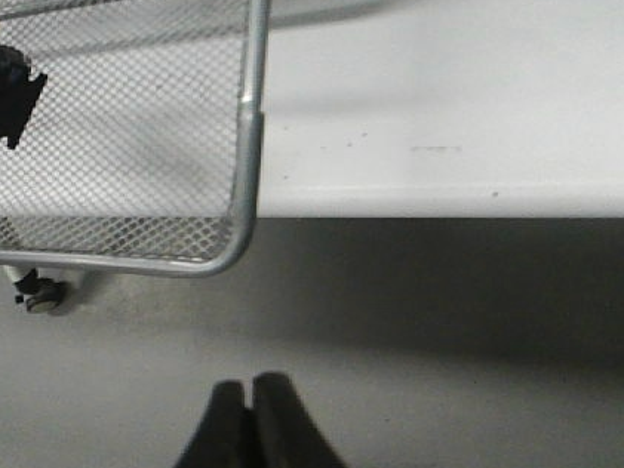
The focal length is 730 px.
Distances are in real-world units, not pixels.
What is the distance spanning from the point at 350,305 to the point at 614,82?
33.91 inches

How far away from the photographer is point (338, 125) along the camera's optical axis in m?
0.322

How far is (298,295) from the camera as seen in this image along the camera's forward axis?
116.4cm

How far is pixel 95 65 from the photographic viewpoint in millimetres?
384

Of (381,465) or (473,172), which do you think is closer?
(473,172)

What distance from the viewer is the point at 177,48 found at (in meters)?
0.365

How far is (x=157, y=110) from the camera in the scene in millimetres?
363

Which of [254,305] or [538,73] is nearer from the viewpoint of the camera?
[538,73]

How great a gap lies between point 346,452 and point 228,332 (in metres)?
0.273

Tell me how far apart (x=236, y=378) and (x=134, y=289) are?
26.8 centimetres

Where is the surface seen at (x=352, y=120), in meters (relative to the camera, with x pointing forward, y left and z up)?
(0.320, -0.017, 0.049)

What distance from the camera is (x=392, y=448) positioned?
106.8cm

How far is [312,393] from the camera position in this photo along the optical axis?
113.3 cm

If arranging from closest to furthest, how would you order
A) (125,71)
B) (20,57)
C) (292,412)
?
1. (292,412)
2. (20,57)
3. (125,71)

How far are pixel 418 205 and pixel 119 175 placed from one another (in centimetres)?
15.5

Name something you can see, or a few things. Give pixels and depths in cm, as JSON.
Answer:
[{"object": "rack", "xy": [248, 150], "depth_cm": 21.0}]

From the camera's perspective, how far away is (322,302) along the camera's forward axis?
114.6 centimetres

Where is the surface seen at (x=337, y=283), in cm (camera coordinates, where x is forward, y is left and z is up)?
(114.0, -3.9, -7.7)
